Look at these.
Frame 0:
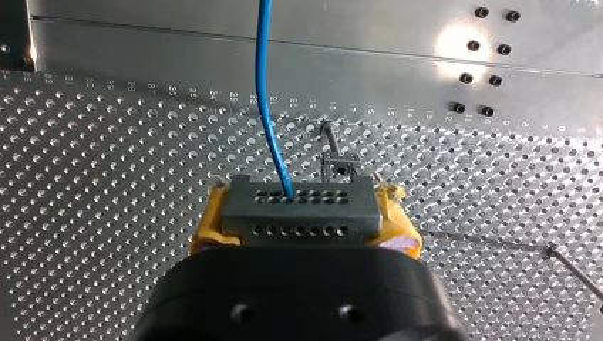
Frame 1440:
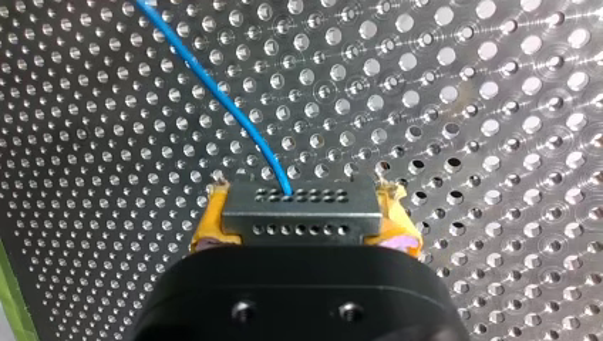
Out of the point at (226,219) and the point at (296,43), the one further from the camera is the point at (296,43).
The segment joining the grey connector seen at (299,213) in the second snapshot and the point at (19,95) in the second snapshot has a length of 362 mm.
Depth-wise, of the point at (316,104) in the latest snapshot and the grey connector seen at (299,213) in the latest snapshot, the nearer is the grey connector seen at (299,213) in the latest snapshot.
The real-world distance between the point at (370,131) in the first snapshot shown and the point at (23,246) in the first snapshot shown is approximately 433 mm.
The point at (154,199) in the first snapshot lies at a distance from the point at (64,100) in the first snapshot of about 138 mm.
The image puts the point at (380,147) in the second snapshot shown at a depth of 261 mm.
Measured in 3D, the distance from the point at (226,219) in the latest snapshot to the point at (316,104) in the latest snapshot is 168 mm.
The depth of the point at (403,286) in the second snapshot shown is 79 mm.
